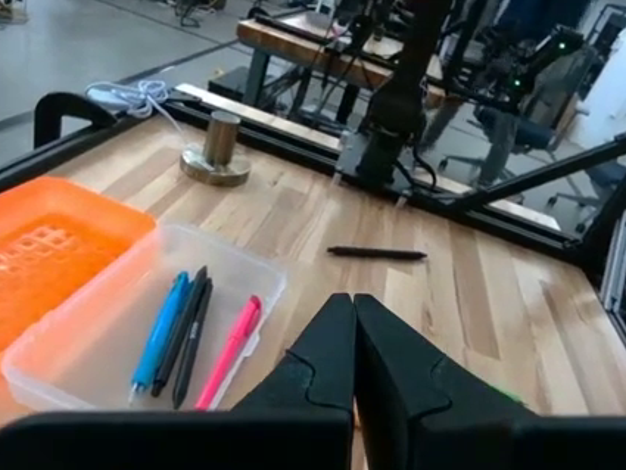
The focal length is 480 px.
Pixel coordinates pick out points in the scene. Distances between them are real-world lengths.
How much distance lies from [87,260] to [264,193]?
0.269 meters

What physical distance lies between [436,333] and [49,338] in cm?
35.9

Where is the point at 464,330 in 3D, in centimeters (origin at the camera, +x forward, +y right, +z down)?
(52.1, 16.6, 10.5)

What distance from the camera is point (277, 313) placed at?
45.6cm

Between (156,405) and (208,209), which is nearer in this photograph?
(156,405)

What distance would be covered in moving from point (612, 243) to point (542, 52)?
1.127 meters

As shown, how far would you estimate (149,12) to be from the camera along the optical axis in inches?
201.34

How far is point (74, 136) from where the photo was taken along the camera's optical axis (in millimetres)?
596

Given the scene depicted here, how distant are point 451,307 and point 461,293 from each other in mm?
37

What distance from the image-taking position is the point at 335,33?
180.7cm

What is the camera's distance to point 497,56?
210.3 centimetres

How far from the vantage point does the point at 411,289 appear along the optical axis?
21.99 inches

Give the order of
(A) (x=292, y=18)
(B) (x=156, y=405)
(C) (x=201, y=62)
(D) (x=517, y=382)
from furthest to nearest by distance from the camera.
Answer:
(C) (x=201, y=62)
(A) (x=292, y=18)
(D) (x=517, y=382)
(B) (x=156, y=405)

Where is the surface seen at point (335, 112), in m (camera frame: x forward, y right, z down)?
(3.049, 0.140, -0.779)

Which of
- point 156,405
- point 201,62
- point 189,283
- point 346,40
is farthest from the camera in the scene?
point 201,62

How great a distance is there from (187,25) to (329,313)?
564.8cm

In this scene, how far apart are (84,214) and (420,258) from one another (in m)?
0.401

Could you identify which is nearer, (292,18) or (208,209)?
(208,209)

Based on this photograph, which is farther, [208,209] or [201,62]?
[201,62]

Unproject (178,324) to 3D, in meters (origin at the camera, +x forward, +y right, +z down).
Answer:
(0.386, -0.109, 0.073)

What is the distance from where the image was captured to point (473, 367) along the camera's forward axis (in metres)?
0.472

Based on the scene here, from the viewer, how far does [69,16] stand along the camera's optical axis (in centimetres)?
420.1

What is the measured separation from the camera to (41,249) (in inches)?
16.79
